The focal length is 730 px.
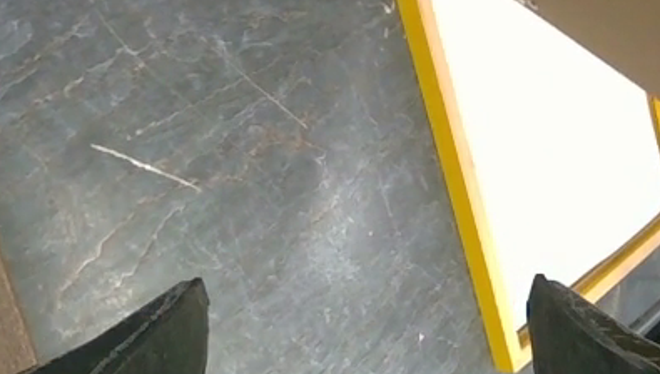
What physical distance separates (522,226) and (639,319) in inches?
9.33

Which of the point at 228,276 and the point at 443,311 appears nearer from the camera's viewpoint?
the point at 228,276

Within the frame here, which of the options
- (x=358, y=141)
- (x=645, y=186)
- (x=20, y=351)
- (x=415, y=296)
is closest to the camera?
(x=20, y=351)

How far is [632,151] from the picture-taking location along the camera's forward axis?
739 mm

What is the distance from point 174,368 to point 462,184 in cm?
46.1

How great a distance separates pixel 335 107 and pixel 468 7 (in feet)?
0.530

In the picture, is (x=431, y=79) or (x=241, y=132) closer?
(x=241, y=132)

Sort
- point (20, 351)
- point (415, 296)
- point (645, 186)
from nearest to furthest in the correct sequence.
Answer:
point (20, 351)
point (415, 296)
point (645, 186)

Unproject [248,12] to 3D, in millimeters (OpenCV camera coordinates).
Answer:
(-50, -110, 462)

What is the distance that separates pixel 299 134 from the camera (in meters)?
0.485

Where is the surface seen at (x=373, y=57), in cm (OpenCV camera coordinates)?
(3.3, -9.4, 52.7)

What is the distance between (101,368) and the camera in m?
0.096

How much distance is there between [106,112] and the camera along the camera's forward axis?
407 millimetres

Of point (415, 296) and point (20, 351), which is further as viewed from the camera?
point (415, 296)

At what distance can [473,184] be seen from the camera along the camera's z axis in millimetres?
566

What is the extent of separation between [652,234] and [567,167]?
0.157 meters

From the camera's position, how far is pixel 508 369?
1.964 ft

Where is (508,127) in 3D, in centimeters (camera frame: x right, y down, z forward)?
(15.5, -5.1, 61.5)

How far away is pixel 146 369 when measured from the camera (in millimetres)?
108

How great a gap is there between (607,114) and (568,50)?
8.6cm

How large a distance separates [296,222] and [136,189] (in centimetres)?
11.2

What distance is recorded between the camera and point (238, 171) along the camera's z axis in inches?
17.99

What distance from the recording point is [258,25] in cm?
46.6
